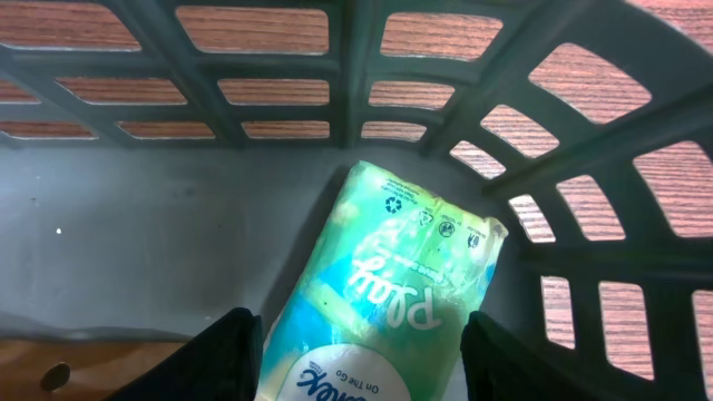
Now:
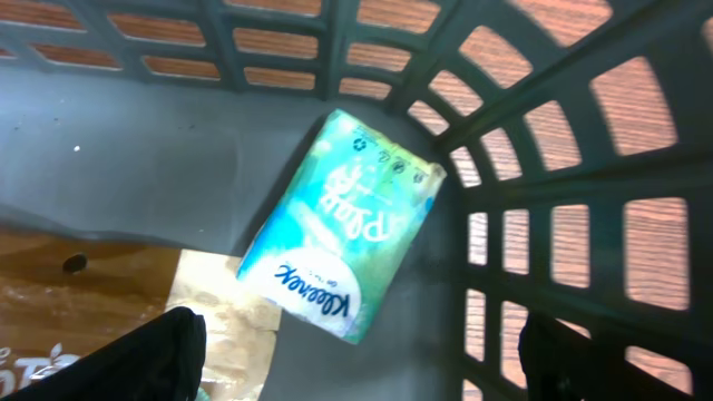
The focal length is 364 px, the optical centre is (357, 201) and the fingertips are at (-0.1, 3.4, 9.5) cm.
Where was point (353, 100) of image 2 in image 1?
[379, 145]
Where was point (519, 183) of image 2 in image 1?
[622, 248]
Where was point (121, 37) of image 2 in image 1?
[84, 104]
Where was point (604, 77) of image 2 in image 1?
out of view
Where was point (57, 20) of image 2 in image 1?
[3, 94]
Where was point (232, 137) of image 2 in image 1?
[236, 201]
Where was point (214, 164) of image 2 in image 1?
[217, 236]
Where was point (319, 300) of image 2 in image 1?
out of view
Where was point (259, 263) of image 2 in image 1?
[277, 369]
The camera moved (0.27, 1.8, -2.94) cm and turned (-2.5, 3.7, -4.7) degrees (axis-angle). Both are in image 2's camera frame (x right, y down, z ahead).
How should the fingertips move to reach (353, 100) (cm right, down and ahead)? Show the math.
Match in image 1: (379, 145)
Lens distortion: small
Corrected for the turn = (379, 145) rotated by (2.5, -3.7, 4.7) degrees = (361, 130)
Disparity in y = 130 - 100 = 30 px
Pixels from centre = 130 - 201 = -71 px
Depth = (focal length * move down - pixels from centre * move ahead) / disparity = (364 * 1.8 - (-71) * (-2.94)) / 30 = (655.2 - 208.74) / 30 = 446.46 / 30 = 14.9 cm
Right of the camera = (x - centre x) * depth / focal length = (353 - 357) * 14.9 / 364 = -0.2 cm
Down from the camera = (y - centre y) * depth / focal length = (100 - 201) * 14.9 / 364 = -4.1 cm
From the fingertips = (right, down, depth) - fingertips = (-0.2, -4.1, 14.9) - (-0.1, 3.4, 9.5) = (-0.1, -7.5, 5.4) cm
Between the fingers? no
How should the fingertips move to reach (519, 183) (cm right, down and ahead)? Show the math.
Match in image 1: (622, 248)
Lens distortion: small
Corrected for the turn = (622, 248) rotated by (2.5, -3.7, 4.7) degrees = (582, 250)
Disparity in y = 250 - 183 = 67 px
Pixels from centre = 250 - 201 = 49 px
Depth = (focal length * move down - pixels from centre * move ahead) / disparity = (364 * 1.8 - 49 * (-2.94)) / 67 = (655.2 - (-144.06)) / 67 = 799.26 / 67 = 11.9 cm
Right of the camera = (x - centre x) * depth / focal length = (519 - 357) * 11.9 / 364 = 5.3 cm
Down from the camera = (y - centre y) * depth / focal length = (183 - 201) * 11.9 / 364 = -0.6 cm
From the fingertips = (right, down, depth) - fingertips = (5.3, -0.6, 11.9) - (-0.1, 3.4, 9.5) = (5.4, -4.0, 2.4) cm
Between the fingers? no
